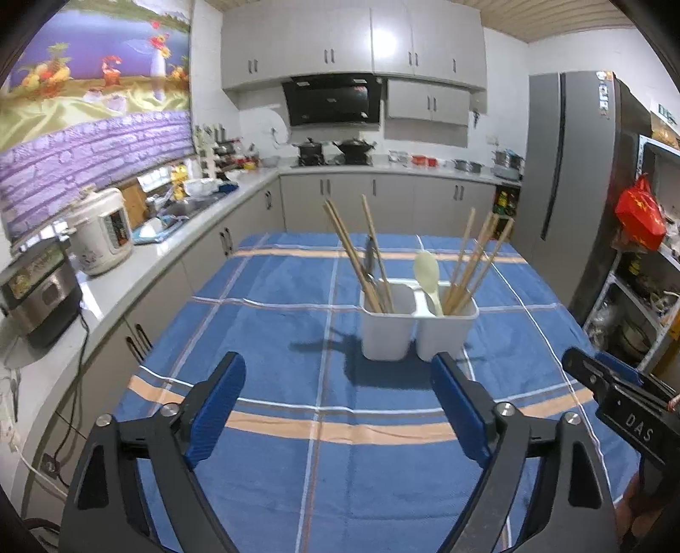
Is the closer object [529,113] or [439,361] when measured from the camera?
[439,361]

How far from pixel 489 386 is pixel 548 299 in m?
0.326

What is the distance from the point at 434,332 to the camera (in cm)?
31.6

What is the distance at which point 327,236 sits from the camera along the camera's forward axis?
731 mm

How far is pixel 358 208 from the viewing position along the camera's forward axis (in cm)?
222.9

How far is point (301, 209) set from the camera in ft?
7.422

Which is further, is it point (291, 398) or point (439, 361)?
point (291, 398)

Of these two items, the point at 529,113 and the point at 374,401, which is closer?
the point at 374,401

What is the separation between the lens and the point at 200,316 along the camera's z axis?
1.442 ft

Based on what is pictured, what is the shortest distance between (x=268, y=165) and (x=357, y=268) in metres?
2.417

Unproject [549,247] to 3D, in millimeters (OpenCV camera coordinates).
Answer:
(1433, -245, 1340)

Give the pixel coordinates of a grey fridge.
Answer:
[565,157]

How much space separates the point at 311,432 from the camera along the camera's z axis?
269mm

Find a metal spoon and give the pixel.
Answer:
[371, 259]

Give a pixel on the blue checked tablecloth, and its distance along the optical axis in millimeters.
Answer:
[276,468], 228 millimeters

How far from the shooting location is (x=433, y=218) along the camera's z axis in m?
2.224

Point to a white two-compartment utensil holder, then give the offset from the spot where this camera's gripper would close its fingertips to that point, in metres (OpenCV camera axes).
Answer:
[423, 327], offset (0.109, 0.022, 0.190)

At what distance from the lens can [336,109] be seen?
2059 mm

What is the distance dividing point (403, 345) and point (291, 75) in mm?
2396

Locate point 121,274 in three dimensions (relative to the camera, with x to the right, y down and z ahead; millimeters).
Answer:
(-728, -32, 651)

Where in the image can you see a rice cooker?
(101, 229)

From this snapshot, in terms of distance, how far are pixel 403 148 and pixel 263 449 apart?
274.5 centimetres

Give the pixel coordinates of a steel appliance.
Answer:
(38, 289)
